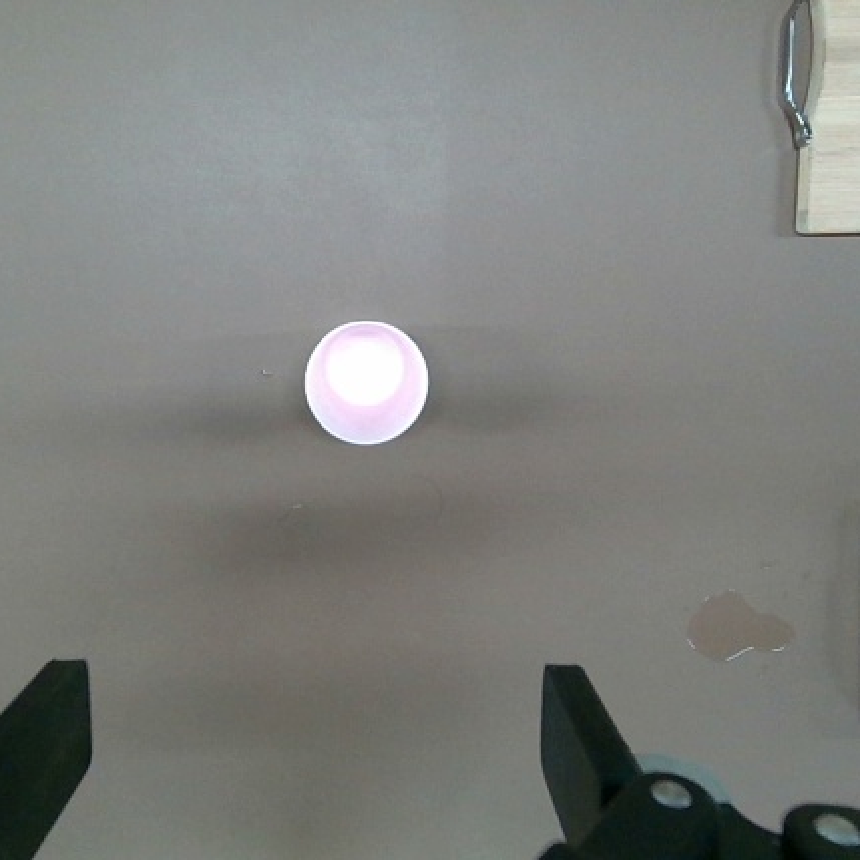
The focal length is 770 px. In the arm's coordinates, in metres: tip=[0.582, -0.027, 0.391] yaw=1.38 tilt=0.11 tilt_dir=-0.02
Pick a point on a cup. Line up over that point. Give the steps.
Cup: pixel (369, 383)
Where the gripper would land: (343, 374)
Gap right in the picture ~ 0.019 m
Gap up in the picture ~ -0.008 m
Picture right, in the arm's axes = (cos(yaw), sin(yaw)) = (cos(1.38), sin(1.38)) = (0.190, 0.982)
Picture up, in the arm's axes = (-sin(yaw), cos(yaw)) = (-0.982, 0.190)
Move = gap right * picture right + gap up * picture up = 0.019 * (0.190, 0.982) + (-0.008) * (-0.982, 0.190) = (0.011, 0.017) m
New position = tip + move = (0.582, -0.027) + (0.011, 0.017) = (0.593, -0.010) m
Distance to move = sqrt(0.011**2 + 0.017**2) = 0.02025 m
Already lined up (within 0.02 m)? 0.02025 >= 0.02, so no
